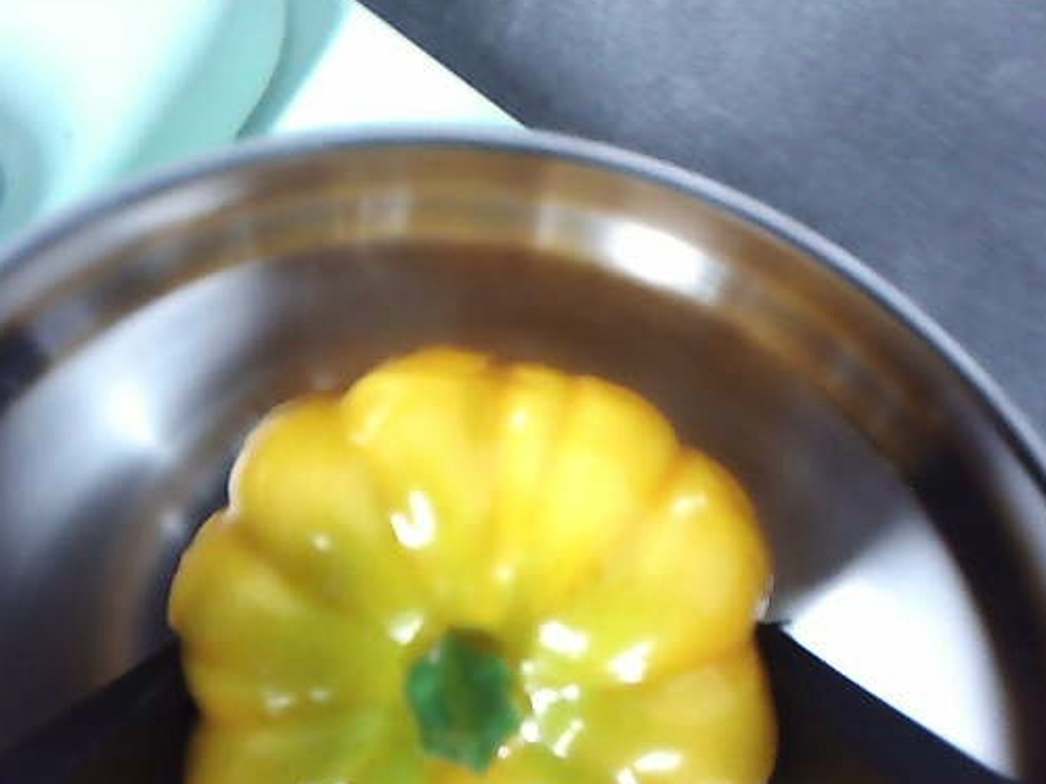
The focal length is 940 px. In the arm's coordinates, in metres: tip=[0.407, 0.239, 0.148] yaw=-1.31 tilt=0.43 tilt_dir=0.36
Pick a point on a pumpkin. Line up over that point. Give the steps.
Pumpkin: pixel (474, 638)
Spot straight below the gripper: (481, 664)
Error right in the image: about 0.000 m
Error up in the image: about 0.007 m
Image right, in the arm's axes = (cos(yaw), sin(yaw)) = (cos(-1.31), sin(-1.31)) = (0.258, -0.966)
Image up, in the arm's axes = (-sin(yaw), cos(yaw)) = (0.966, 0.258)
Move = error right * image right + error up * image up = 0.000 * (0.258, -0.966) + 0.007 * (0.966, 0.258) = (0.007, 0.002) m
Goal = tip + move = (0.407, 0.239) + (0.007, 0.002) = (0.414, 0.241) m
Distance to move = sqrt(0.007^2 + 0.002^2) = 0.007 m
Lined up before the move (within 0.02 m)? 0.007 < 0.02, so yes
